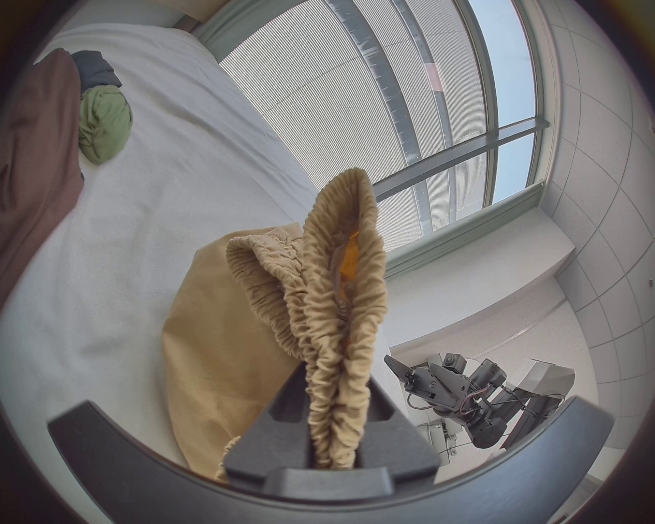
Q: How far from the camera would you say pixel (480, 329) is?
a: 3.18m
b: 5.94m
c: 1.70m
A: c
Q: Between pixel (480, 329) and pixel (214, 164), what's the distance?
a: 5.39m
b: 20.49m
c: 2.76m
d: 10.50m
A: c
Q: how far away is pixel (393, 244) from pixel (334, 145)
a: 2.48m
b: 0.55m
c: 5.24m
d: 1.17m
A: d
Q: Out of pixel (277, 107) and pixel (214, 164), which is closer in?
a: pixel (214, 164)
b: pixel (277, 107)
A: a
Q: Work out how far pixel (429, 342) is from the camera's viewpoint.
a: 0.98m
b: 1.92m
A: b
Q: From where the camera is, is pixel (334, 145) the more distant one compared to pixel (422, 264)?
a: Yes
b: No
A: b
